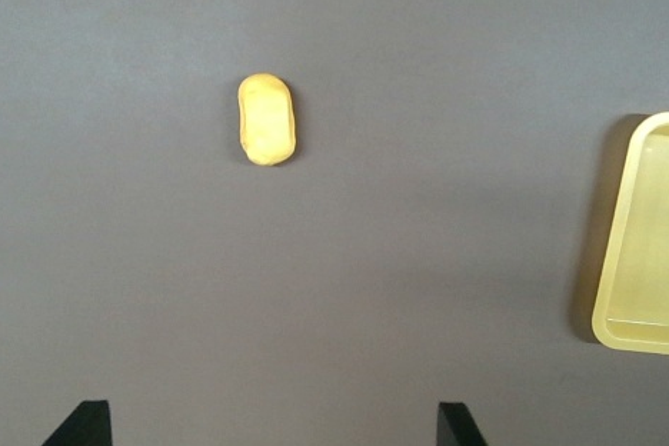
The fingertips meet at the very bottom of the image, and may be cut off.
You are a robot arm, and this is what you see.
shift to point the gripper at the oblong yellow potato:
left: 33 millimeters and up: 149 millimeters
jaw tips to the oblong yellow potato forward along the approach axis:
390 millimeters
